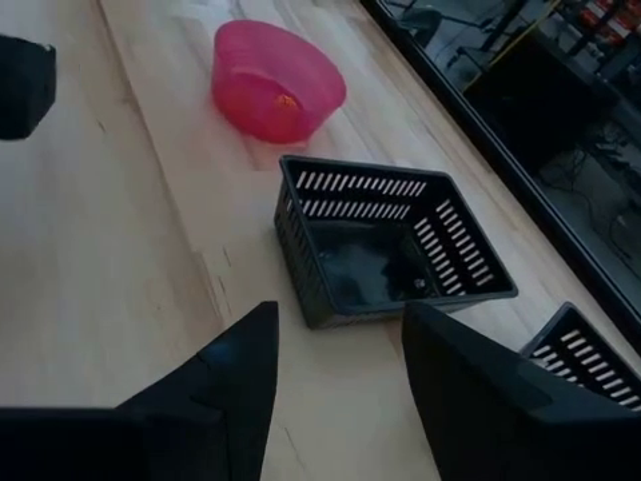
Does the gap between the lens and pixel x=338, y=281 exceed 240 millimeters? Reply YES or NO.
Answer:
YES
Tell me the distance from the viewpoint to pixel x=319, y=370. Answer in millimeters.
Answer:
261
Find the depth of pixel x=250, y=457. Answer in millimeters.
Answer:
76
Pixel x=315, y=123 is less than 570 millimeters from camera, true? Reply YES or NO.
Answer:
YES
